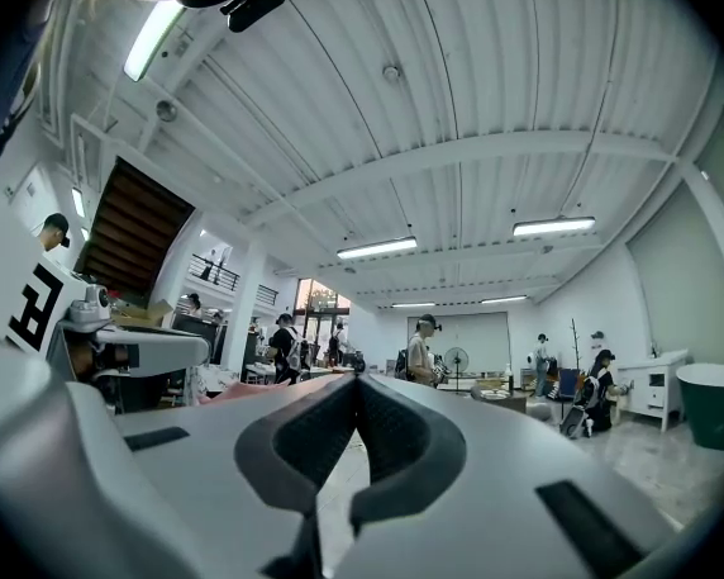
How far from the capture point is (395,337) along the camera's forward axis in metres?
5.256

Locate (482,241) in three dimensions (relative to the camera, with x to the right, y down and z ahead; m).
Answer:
(1.931, -0.756, 2.701)

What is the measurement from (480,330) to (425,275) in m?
2.153

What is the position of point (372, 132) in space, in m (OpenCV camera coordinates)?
(0.097, -1.369, 1.375)

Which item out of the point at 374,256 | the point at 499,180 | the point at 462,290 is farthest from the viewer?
the point at 462,290

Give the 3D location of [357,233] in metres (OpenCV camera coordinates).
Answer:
(-0.068, -0.854, 2.850)

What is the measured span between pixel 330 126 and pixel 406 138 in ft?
2.228

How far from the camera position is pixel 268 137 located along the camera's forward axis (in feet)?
4.596

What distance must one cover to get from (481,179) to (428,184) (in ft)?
1.921

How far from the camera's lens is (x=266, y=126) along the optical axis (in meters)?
1.288

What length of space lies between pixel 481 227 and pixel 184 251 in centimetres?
414.7

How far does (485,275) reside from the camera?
12.222ft

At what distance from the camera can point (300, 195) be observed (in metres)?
2.010

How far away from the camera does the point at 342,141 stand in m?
1.474

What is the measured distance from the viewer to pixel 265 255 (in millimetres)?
2765

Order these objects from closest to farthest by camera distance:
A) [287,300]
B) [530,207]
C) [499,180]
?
1. [499,180]
2. [530,207]
3. [287,300]

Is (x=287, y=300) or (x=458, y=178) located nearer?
(x=458, y=178)

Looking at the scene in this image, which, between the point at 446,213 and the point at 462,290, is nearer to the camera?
the point at 446,213

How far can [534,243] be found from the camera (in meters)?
2.404

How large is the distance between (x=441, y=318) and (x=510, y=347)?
6.317 ft

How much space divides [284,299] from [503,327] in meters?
6.274

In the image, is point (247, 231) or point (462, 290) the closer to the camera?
point (247, 231)

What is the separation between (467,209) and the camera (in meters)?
2.127
